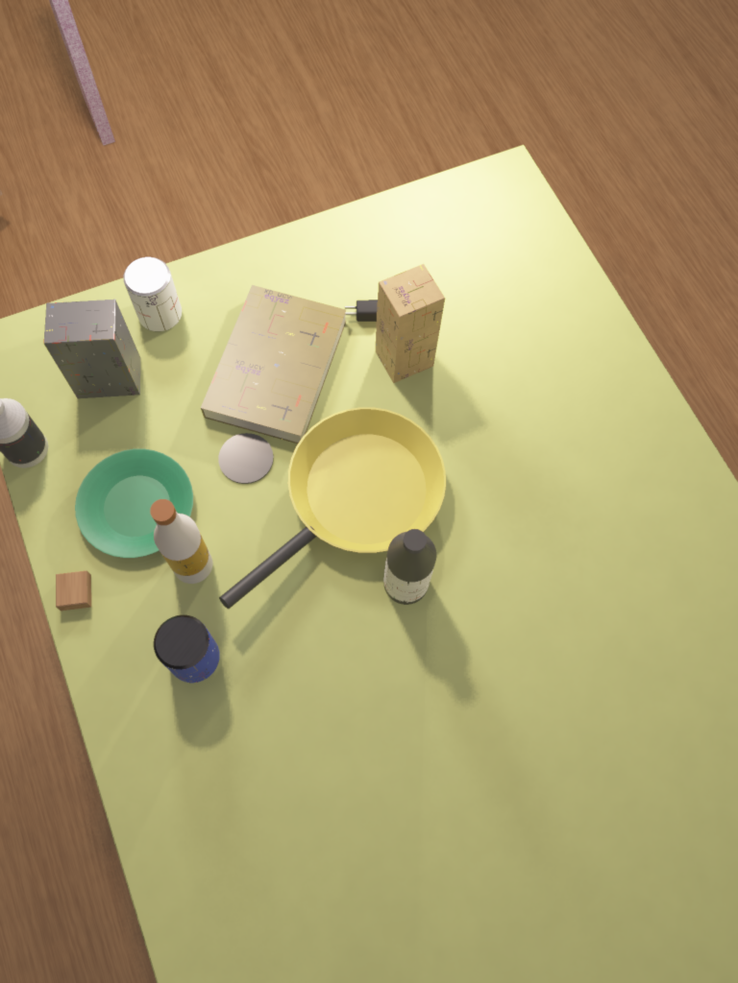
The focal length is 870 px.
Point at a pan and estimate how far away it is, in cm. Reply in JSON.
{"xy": [356, 487], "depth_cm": 136.6}
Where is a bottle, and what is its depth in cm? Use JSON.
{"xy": [409, 566], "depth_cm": 115.7}
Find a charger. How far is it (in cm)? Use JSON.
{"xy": [364, 310], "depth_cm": 146.0}
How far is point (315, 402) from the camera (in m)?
1.420
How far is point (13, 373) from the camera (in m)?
1.434
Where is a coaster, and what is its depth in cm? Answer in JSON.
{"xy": [245, 458], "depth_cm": 138.0}
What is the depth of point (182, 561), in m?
1.204
